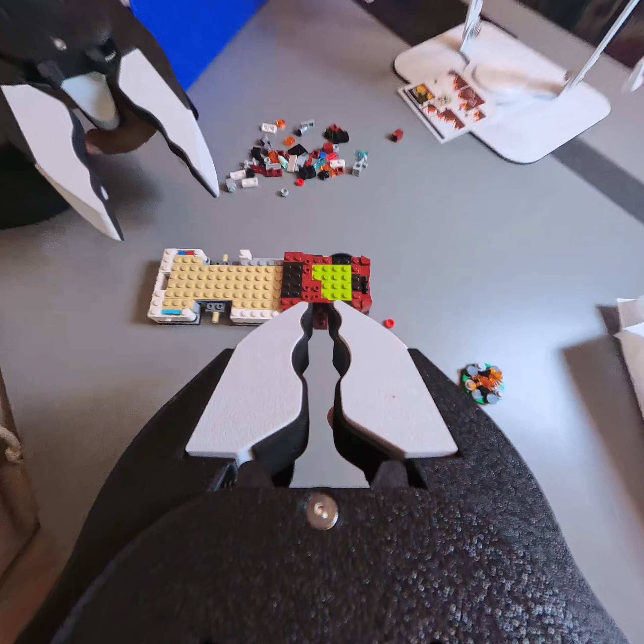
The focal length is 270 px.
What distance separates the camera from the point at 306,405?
0.250 ft

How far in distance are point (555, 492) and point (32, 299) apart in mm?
450

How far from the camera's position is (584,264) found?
0.824 ft

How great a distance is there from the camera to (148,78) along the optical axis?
0.588 ft

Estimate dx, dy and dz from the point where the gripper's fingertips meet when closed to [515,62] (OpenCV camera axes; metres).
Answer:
(0.242, -0.317, 0.194)

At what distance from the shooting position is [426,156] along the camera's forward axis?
0.976 feet

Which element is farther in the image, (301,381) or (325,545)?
(301,381)

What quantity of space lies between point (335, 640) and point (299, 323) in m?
0.085

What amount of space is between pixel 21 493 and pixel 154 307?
156mm

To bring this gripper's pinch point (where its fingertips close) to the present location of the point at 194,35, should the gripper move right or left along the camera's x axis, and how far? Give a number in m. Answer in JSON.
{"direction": "left", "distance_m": 0.147}

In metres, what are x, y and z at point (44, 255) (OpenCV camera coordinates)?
(-0.264, -0.063, 0.257)

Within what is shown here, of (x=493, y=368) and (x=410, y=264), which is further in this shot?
(x=410, y=264)

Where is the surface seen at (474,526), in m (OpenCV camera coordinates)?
(0.027, 0.036, 0.047)

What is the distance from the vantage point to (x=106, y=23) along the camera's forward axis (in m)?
0.165

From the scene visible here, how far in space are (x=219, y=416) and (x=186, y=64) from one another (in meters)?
0.433

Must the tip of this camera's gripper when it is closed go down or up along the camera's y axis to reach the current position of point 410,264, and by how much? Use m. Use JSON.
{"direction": "up", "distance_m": 0.045}

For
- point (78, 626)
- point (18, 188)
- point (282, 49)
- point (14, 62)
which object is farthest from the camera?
point (282, 49)

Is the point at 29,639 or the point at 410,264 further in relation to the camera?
the point at 410,264

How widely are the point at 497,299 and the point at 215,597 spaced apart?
0.270 metres

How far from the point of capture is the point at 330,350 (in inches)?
8.89

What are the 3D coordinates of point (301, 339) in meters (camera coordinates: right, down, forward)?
(-0.008, 0.006, 0.100)

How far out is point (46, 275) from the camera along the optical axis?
25.0 centimetres

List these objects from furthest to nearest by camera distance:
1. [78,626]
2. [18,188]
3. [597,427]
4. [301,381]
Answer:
[18,188], [597,427], [301,381], [78,626]

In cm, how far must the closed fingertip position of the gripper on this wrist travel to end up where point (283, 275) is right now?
8.8

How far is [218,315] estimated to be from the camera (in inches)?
8.93

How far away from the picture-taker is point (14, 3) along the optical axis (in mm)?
150

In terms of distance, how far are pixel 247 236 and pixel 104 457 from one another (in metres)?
0.213
